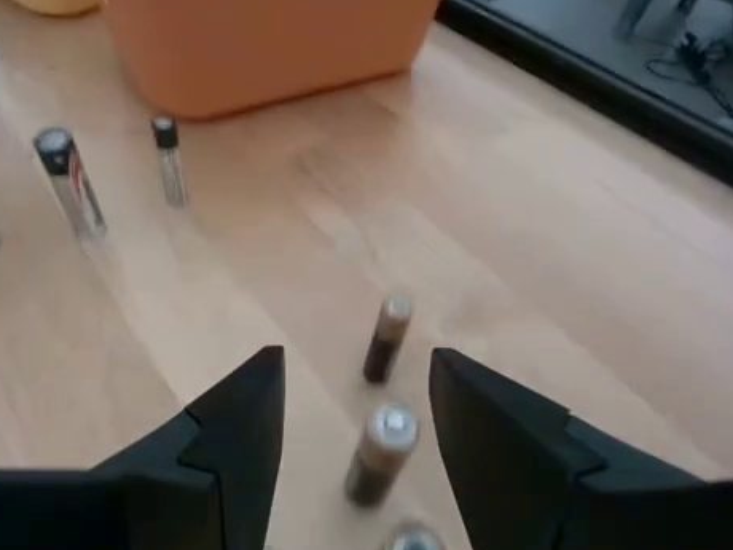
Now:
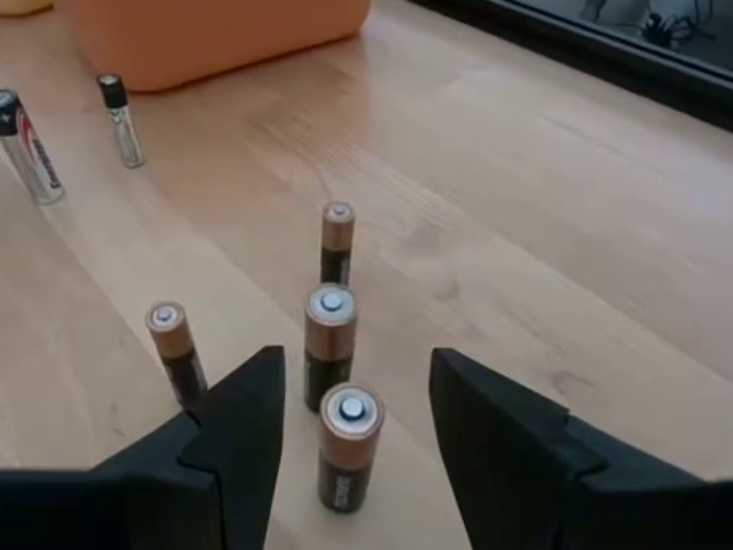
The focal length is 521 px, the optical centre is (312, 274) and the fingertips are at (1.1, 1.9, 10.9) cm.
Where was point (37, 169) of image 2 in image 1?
[83, 207]
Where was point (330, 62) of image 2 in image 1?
[380, 100]
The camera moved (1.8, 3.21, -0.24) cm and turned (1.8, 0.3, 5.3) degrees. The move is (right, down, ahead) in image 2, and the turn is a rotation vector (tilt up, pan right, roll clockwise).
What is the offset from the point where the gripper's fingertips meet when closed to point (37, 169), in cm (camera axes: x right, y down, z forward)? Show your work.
Match in image 1: (83, 207)
Lens distortion: small
Corrected for the turn = (83, 207) rotated by (-1.8, -0.3, -5.3) degrees = (76, 245)
Parallax in y = 245 - 169 = 76 px
Pixels from centre = 245 - 274 = -29 px
Depth = (focal length * move down - pixels from centre * move ahead) / parallax = (521 * 3.21 - (-29) * (-0.24)) / 76 = (1672.41 - 6.96) / 76 = 1665.45 / 76 = 21.9 cm
Right of the camera = (x - centre x) * depth / focal length = (37 - 312) * 21.9 / 521 = -11.6 cm
Down from the camera = (y - centre y) * depth / focal length = (169 - 274) * 21.9 / 521 = -4.4 cm
From the fingertips = (right, down, depth) - fingertips = (-11.6, -4.4, 21.9) - (1.1, 1.9, 10.9) = (-12.7, -6.3, 11.0) cm
Between the fingers? no
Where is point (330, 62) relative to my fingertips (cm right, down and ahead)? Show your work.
Match in image 1: (380, 100)
Lens distortion: small
Corrected for the turn = (380, 100) rotated by (-1.8, -0.3, -5.3) degrees = (361, 113)
Parallax in y = 113 - 62 = 51 px
Pixels from centre = 113 - 274 = -161 px
Depth = (focal length * move down - pixels from centre * move ahead) / parallax = (521 * 3.21 - (-161) * (-0.24)) / 51 = (1672.41 - 38.64) / 51 = 1633.77 / 51 = 32.0 cm
Right of the camera = (x - centre x) * depth / focal length = (330 - 312) * 32.0 / 521 = 1.1 cm
Down from the camera = (y - centre y) * depth / focal length = (62 - 274) * 32.0 / 521 = -13.0 cm
From the fingertips = (right, down, depth) - fingertips = (1.1, -13.0, 32.0) - (1.1, 1.9, 10.9) = (0.0, -14.9, 21.1) cm
Between the fingers? no
